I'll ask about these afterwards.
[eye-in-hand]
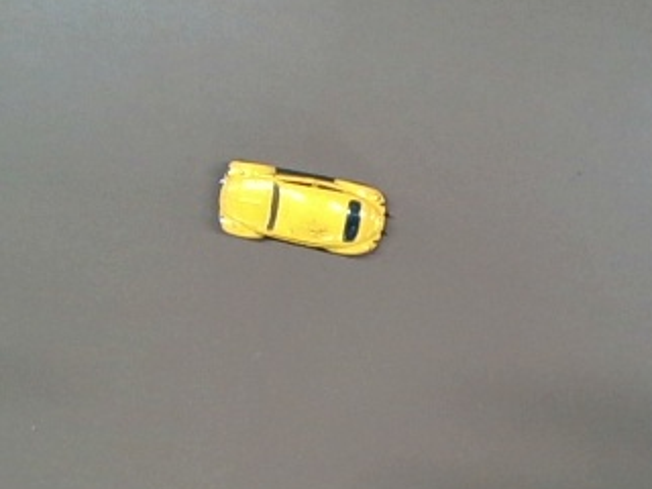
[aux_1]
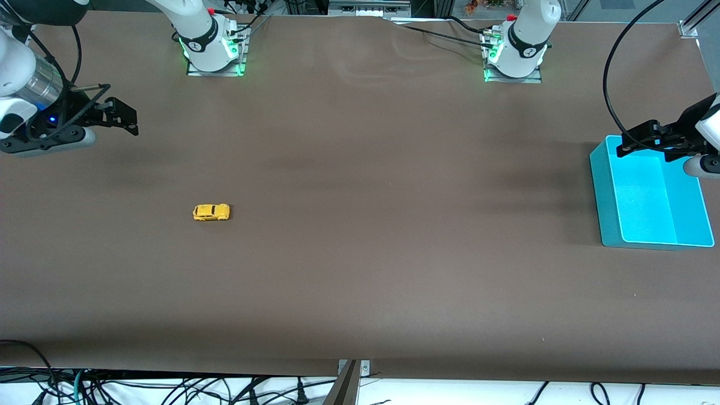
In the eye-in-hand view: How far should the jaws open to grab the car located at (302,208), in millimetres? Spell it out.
Forty-five millimetres.
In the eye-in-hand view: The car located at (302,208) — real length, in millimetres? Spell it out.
One hundred nine millimetres.
